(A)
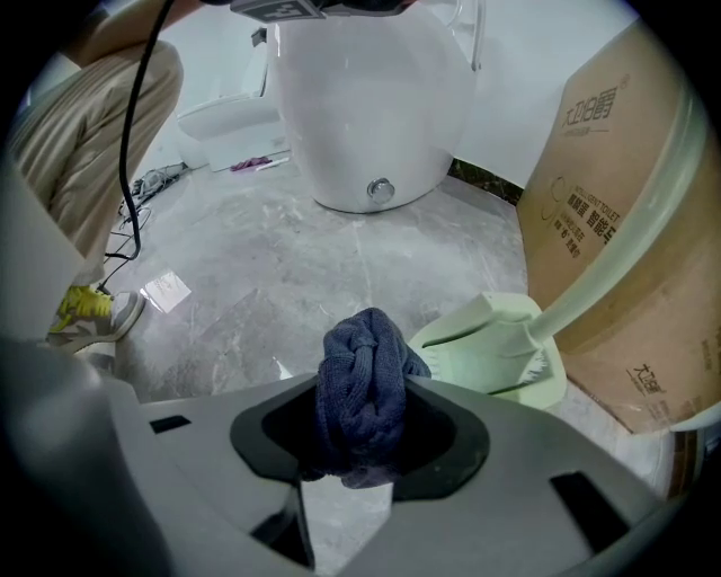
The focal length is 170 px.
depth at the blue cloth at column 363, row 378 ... 8.4 cm
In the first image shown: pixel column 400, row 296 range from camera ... 24.3 cm
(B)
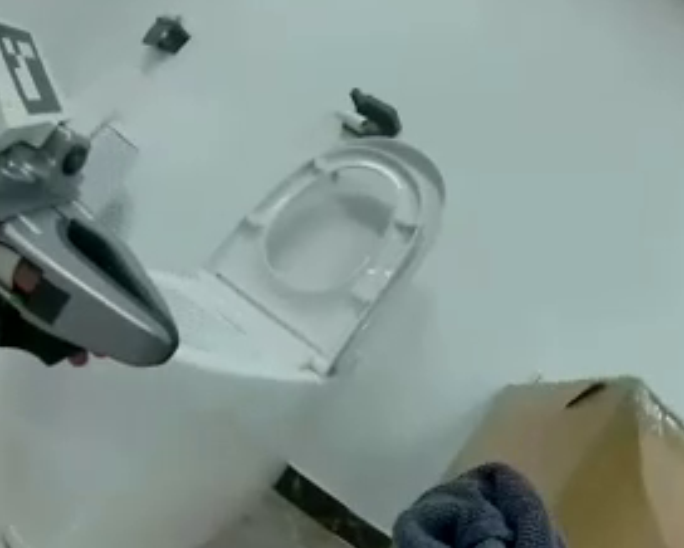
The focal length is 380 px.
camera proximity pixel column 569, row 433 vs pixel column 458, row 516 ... pixel column 458, row 516
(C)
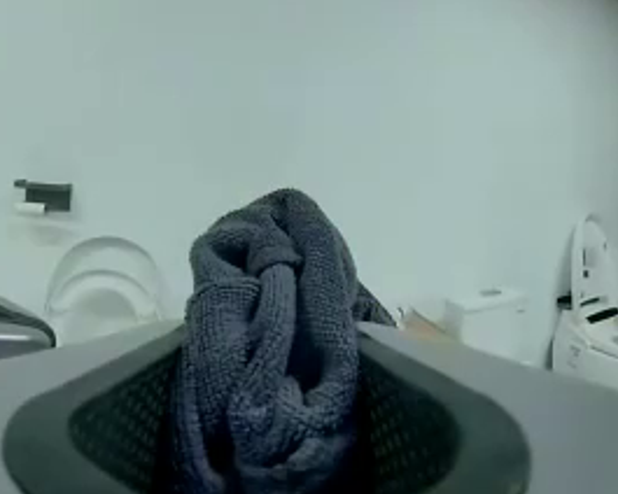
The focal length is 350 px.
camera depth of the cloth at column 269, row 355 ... 9.5 cm
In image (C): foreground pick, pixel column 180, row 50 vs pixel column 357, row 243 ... pixel column 180, row 50
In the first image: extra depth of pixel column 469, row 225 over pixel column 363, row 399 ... 31.9 cm
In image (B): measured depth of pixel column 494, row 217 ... 104.1 cm
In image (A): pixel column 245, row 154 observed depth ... 77.4 cm
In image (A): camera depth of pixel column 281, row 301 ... 22.5 cm
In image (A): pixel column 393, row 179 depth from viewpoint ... 32.2 cm
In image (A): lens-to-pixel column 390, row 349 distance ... 9.6 cm
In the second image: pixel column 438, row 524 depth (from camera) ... 8.5 cm
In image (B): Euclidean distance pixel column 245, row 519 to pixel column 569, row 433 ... 87.9 cm
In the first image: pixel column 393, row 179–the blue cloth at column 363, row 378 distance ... 37.5 cm
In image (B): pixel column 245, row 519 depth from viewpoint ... 83.1 cm
